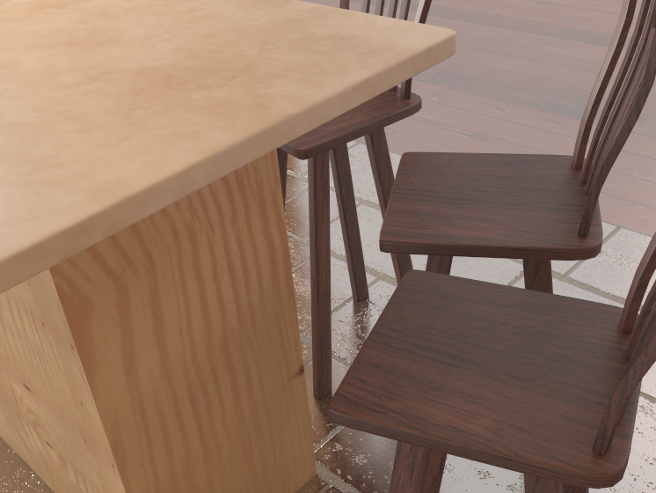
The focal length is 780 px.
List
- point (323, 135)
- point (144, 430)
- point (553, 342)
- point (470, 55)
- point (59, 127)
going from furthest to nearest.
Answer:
point (470, 55) > point (323, 135) > point (144, 430) > point (553, 342) > point (59, 127)

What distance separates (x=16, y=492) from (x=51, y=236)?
1579mm

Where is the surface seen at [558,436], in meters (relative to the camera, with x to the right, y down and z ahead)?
(0.32, 0.27, 1.10)

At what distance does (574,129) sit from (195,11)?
8.69 feet

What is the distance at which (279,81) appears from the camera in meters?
1.22

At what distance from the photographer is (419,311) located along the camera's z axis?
53.6 inches

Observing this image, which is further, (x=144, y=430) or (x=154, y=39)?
(x=144, y=430)

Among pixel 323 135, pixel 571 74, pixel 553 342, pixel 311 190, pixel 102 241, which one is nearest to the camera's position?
pixel 553 342

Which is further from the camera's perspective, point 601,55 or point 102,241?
point 601,55

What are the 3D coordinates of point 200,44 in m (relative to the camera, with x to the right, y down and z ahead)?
(-0.23, -0.36, 1.41)

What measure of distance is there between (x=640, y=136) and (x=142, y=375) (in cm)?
292

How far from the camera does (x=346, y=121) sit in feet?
6.72

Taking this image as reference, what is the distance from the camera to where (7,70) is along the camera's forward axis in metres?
1.38

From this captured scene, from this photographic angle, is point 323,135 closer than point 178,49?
No

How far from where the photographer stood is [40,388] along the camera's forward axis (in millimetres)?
1726

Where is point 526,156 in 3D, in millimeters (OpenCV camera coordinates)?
(449, -204, 1805)

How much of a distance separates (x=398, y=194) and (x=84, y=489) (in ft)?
3.43

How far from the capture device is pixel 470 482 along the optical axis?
210 centimetres

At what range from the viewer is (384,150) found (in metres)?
2.21

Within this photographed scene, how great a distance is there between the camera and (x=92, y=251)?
4.44 ft

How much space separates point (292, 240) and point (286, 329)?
4.46ft

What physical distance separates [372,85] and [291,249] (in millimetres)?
1932

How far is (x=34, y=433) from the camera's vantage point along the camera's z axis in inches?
78.2
